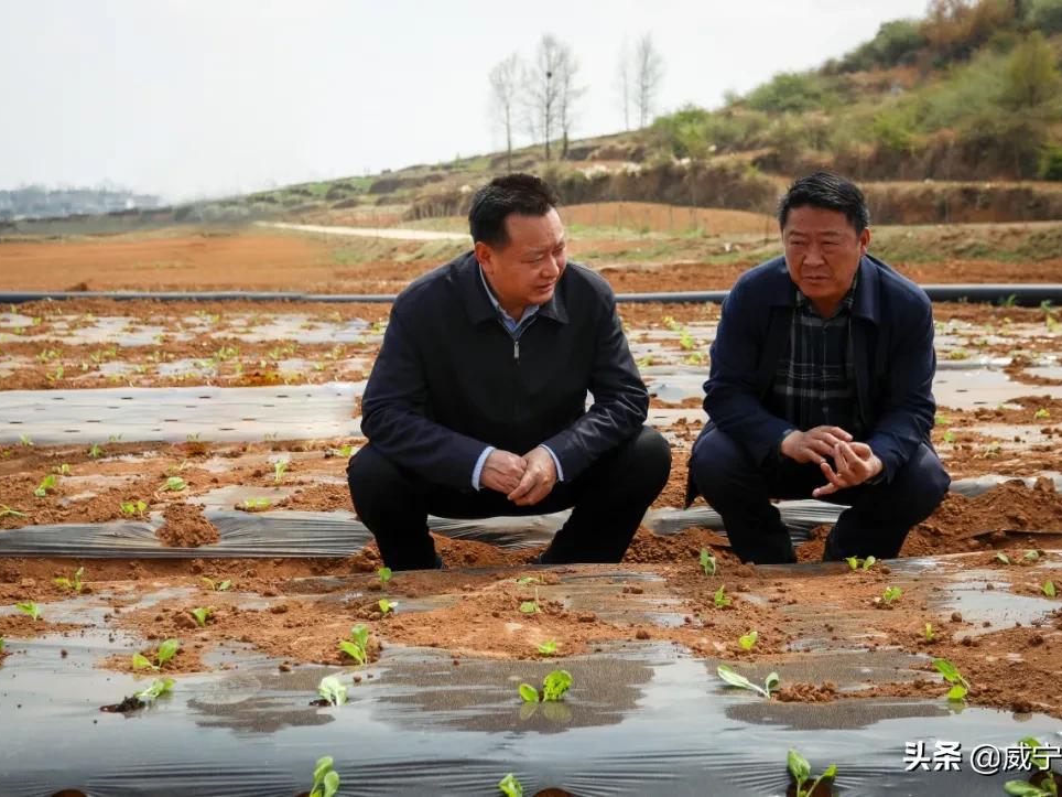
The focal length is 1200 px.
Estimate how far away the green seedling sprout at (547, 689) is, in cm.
212.9
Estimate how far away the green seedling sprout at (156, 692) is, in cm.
216.6
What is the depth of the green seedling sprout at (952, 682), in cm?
216.0
